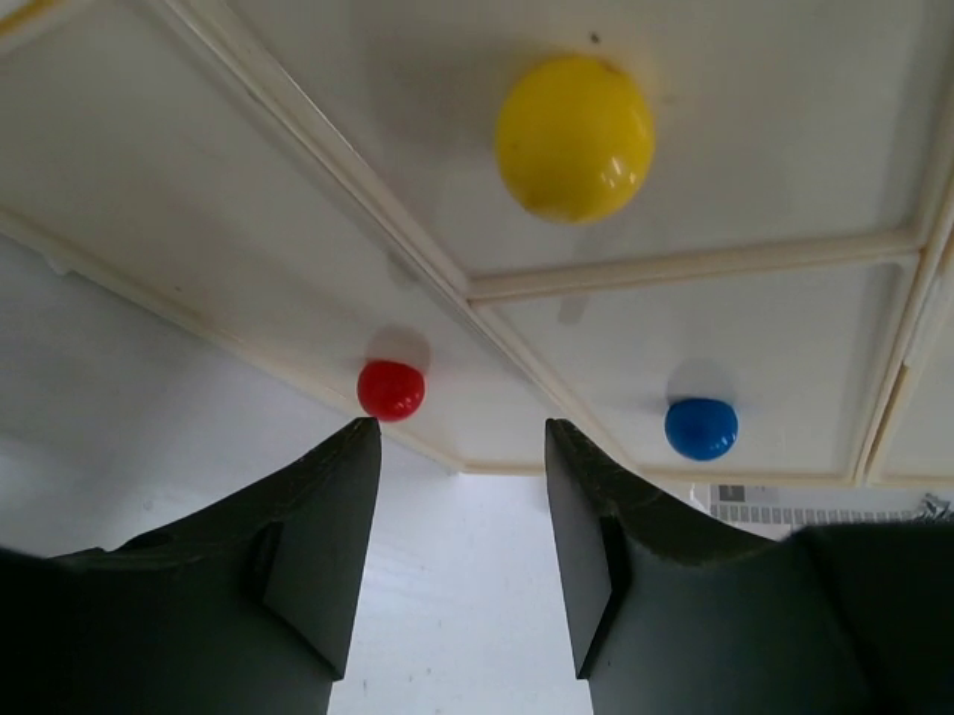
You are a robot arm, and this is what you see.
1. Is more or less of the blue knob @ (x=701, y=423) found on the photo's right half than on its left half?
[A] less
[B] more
B
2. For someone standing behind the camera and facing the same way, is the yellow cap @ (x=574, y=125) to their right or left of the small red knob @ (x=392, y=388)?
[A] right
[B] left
A
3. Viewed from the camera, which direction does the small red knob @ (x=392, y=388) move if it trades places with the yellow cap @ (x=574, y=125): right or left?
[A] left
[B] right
B
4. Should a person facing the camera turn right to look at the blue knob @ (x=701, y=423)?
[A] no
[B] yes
A
